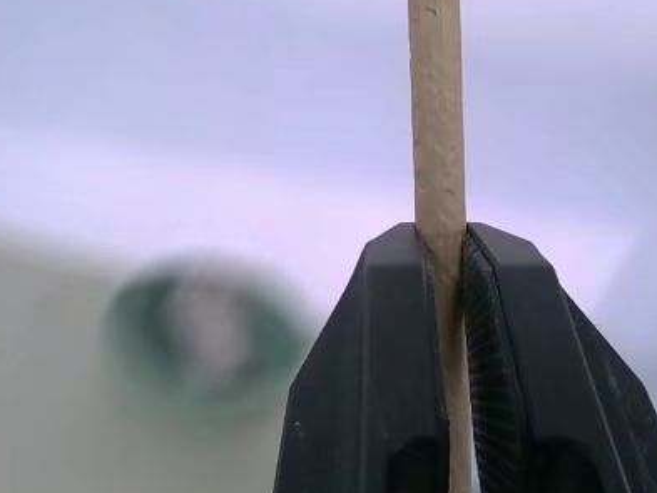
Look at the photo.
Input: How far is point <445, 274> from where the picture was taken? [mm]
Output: 92 millimetres
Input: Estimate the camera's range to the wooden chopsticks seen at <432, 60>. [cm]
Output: 8.9 centimetres
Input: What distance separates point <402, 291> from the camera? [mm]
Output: 73 millimetres
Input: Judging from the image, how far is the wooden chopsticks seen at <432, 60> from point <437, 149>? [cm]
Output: 1.2 centimetres
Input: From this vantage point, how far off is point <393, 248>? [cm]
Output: 8.6 centimetres
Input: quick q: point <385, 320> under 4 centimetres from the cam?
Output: no
